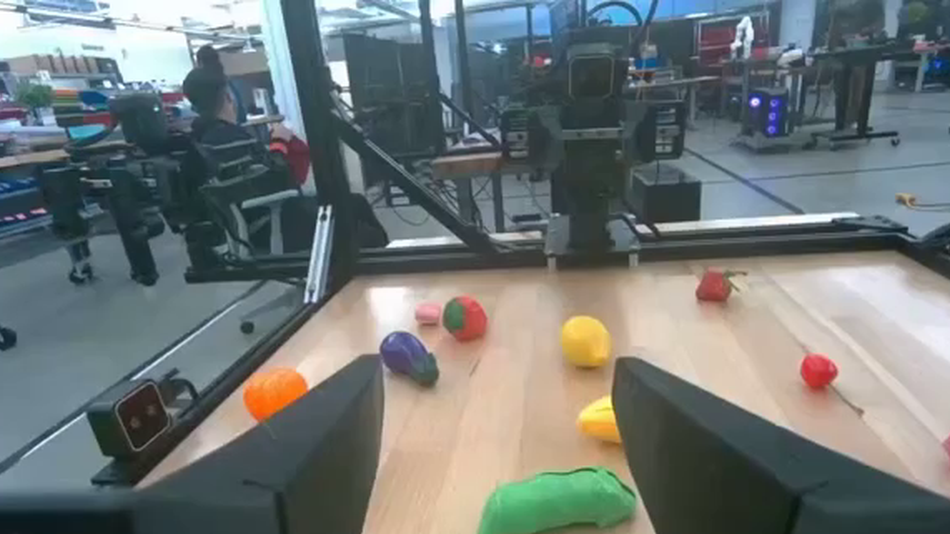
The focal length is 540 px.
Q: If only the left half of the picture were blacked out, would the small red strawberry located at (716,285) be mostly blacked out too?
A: No.
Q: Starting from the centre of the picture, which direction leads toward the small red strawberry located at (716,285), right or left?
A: Right.
